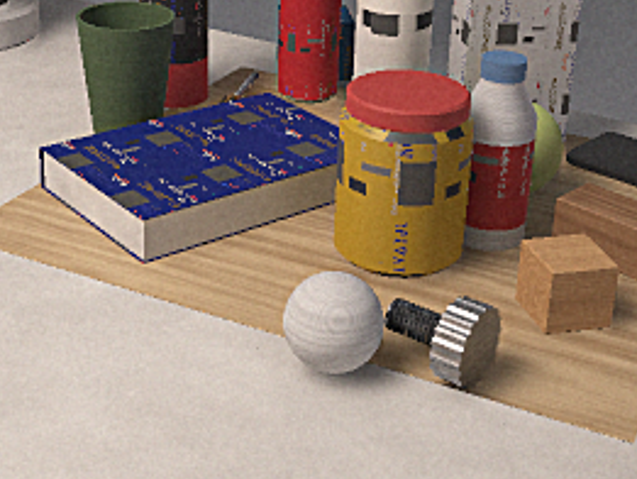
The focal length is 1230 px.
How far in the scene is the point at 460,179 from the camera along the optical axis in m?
0.787

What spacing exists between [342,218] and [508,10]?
24.3 cm

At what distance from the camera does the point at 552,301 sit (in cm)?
74.2

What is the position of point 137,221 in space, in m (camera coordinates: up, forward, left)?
(0.012, 0.804, 0.118)

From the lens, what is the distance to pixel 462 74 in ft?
3.142

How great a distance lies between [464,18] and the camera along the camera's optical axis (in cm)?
94.2

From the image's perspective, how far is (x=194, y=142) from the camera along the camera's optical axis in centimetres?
91.0

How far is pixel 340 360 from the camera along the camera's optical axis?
68.0 centimetres

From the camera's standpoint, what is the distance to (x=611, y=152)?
98.8 cm

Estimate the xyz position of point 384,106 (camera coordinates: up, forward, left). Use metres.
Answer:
(0.082, 0.759, -0.041)

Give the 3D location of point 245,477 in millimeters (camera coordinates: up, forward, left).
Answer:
(-117, 622, 36)

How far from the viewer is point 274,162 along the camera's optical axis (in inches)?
34.80

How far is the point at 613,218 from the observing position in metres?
0.816
